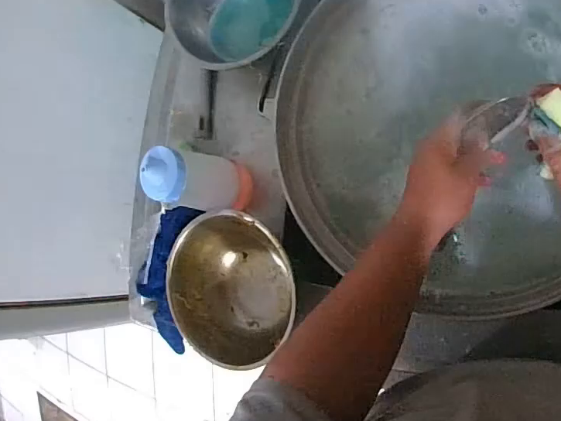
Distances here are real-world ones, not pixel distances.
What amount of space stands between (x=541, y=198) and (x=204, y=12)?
53.6 centimetres

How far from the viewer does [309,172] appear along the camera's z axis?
1.999 feet

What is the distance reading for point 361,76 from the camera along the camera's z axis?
587 mm

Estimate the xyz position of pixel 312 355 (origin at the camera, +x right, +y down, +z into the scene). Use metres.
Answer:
(0.020, 0.124, 0.396)

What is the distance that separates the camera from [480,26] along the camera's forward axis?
1.719 ft

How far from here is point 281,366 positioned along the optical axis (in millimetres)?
406

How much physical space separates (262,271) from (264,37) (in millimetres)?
319

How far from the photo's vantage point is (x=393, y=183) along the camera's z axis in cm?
56.1

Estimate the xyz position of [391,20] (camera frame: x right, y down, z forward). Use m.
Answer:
(0.136, -0.247, 0.570)

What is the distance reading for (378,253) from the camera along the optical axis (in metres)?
0.429

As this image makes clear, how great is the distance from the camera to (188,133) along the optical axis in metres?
0.700

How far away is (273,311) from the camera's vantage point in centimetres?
63.7

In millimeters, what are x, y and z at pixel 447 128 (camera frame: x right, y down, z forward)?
(160, -78, 430)

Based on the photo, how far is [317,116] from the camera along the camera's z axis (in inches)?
24.10
